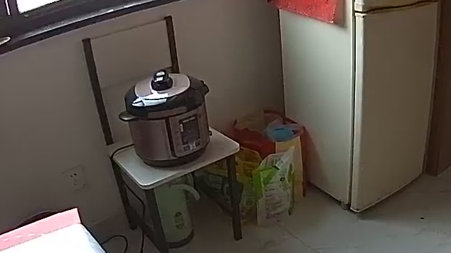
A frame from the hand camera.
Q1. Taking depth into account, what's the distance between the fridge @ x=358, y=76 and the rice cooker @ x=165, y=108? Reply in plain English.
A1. It's about 0.68 m.

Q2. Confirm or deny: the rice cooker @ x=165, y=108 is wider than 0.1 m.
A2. yes

